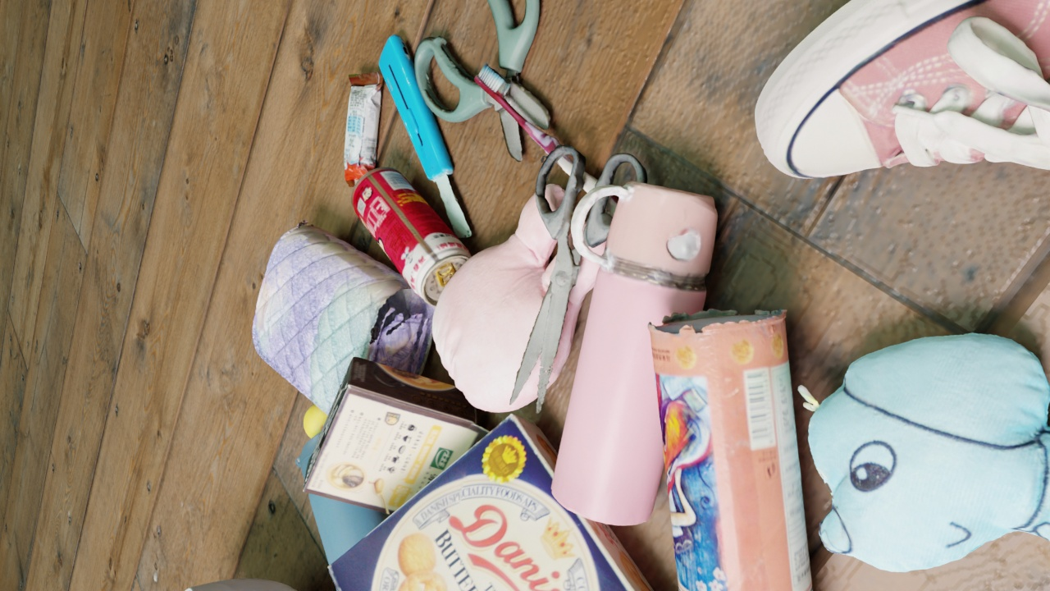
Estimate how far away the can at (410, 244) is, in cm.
61.6
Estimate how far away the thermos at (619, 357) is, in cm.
44.9
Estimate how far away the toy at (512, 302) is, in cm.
53.1
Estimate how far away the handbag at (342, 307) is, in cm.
68.3
